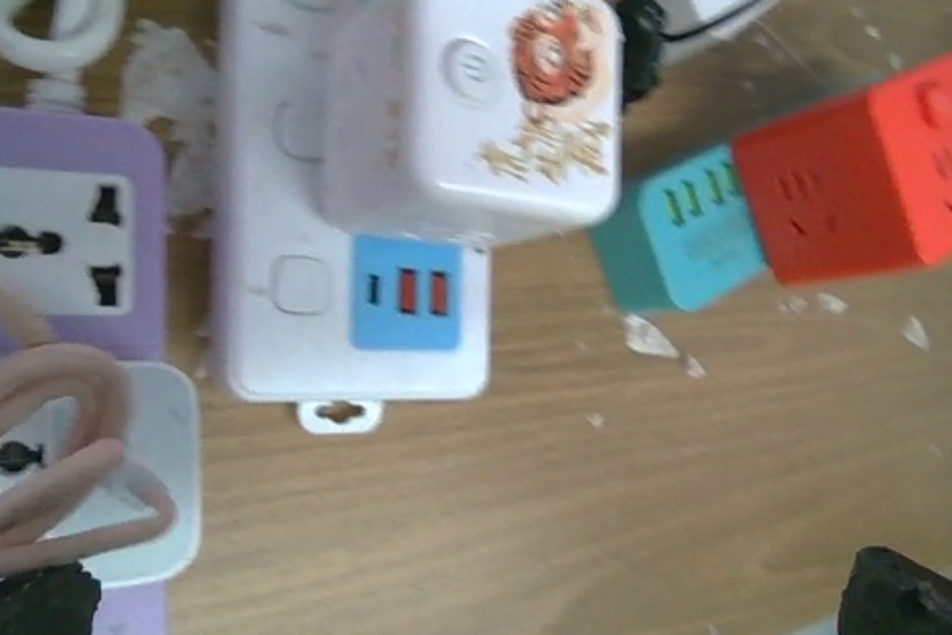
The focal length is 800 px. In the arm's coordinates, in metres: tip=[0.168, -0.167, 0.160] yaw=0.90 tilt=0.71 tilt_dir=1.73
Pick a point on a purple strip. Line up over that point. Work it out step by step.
Purple strip: pixel (39, 229)
Going straight down, the gripper lands at: (202, 467)
Offset right in the image ≈ -0.043 m
Offset up in the image ≈ 0.060 m
Image right, in the arm's axes = (cos(yaw), sin(yaw)) = (cos(0.90), sin(0.90)) = (0.622, 0.783)
Image up, in the arm's axes = (-sin(yaw), cos(yaw)) = (-0.783, 0.622)
Move = offset right × image right + offset up × image up = -0.043 × (0.622, 0.783) + 0.060 × (-0.783, 0.622) = (-0.074, 0.004) m
Target = tip + move = (0.168, -0.167) + (-0.074, 0.004) = (0.094, -0.163) m
Distance to move = √((-0.074)² + 0.004²) = 0.074 m
Lined up already (within 0.02 m)? 0.074 ≥ 0.02, so no
